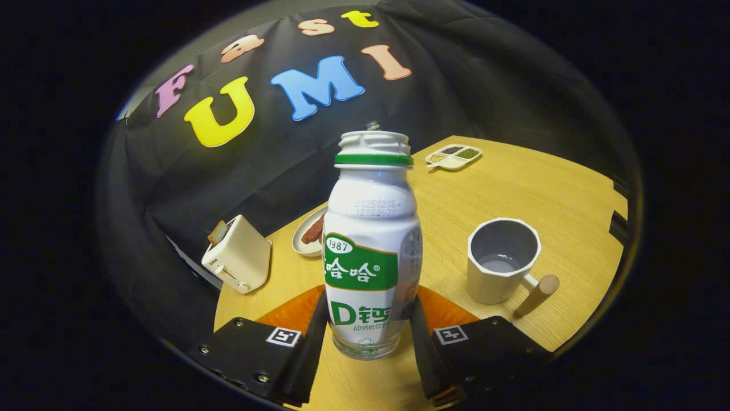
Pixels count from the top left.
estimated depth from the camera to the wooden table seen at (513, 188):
34 cm
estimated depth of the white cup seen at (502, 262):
19 cm
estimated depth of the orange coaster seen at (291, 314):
9 cm
